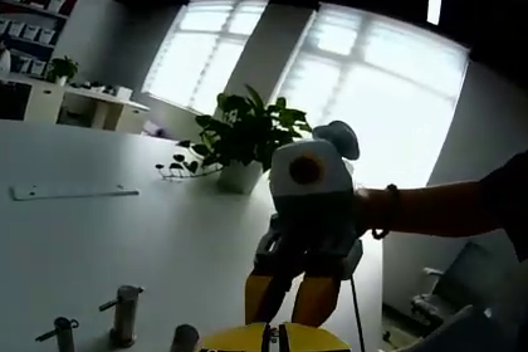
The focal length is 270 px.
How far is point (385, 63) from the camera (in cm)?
224.6
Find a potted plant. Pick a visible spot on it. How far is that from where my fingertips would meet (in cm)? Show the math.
Where the fingertips would meet: at (276, 332), depth ≈ 11.6 cm
Potted plant: at (239, 142), depth ≈ 82.3 cm
Ahead = object depth − fingertip depth = 82.3 − 11.6 = 70.7 cm
Right of the fingertips ≈ -9.8 cm
Down from the fingertips ≈ -26.3 cm
Distance = √(ahead² + right² + down²) = √(70.7² + (-9.8)² + (-26.3)²) = 76.1 cm
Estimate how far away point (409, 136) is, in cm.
221.0
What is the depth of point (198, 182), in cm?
83.6
